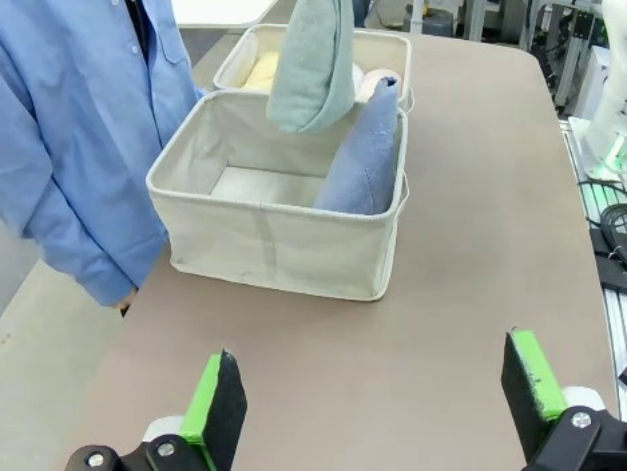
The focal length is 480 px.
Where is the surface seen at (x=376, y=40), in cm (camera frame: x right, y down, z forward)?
(10.7, -33.1, 77.5)

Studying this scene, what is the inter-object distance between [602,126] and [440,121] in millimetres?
434

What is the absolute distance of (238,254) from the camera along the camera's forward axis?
0.560 meters

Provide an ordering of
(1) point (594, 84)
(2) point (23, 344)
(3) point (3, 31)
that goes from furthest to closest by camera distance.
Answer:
(1) point (594, 84), (2) point (23, 344), (3) point (3, 31)

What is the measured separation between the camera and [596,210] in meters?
0.888

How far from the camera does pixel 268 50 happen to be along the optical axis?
82.8 cm

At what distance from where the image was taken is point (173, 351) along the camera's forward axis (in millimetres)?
529

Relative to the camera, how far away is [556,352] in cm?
51.8

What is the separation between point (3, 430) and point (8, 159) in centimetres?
118.9

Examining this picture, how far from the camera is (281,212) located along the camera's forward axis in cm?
49.1

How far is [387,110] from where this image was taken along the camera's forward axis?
544mm

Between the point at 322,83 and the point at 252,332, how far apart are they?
0.943ft

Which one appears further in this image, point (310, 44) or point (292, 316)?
point (292, 316)

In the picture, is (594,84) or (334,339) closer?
(334,339)

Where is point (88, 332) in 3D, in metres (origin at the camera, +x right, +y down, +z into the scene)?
(-0.778, 0.341, 1.538)

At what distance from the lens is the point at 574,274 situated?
23.38 inches

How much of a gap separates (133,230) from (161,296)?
0.205 meters

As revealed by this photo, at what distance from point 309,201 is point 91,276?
1.250 feet

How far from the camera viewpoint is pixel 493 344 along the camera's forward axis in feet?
1.740

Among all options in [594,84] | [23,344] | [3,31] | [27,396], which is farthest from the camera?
[594,84]

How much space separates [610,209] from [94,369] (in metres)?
1.529

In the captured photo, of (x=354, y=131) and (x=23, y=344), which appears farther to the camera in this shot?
(x=23, y=344)

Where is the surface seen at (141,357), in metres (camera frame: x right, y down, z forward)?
(-0.198, 0.141, 0.521)
